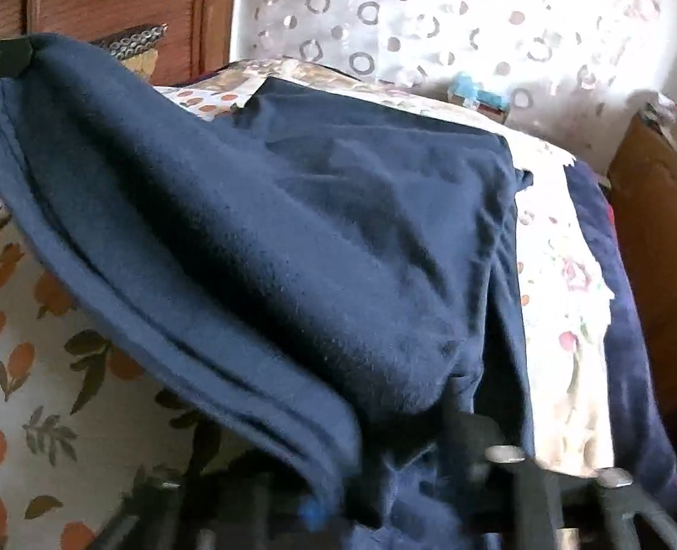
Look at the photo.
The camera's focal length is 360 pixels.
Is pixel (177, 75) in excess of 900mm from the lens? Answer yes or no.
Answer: yes
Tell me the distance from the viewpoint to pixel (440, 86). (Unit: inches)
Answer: 75.1in
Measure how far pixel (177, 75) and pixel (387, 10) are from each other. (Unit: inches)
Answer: 47.6in
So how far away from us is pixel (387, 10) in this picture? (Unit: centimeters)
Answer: 172.1cm
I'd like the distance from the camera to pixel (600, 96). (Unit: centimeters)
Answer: 157.4cm
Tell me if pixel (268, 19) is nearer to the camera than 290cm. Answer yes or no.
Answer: yes
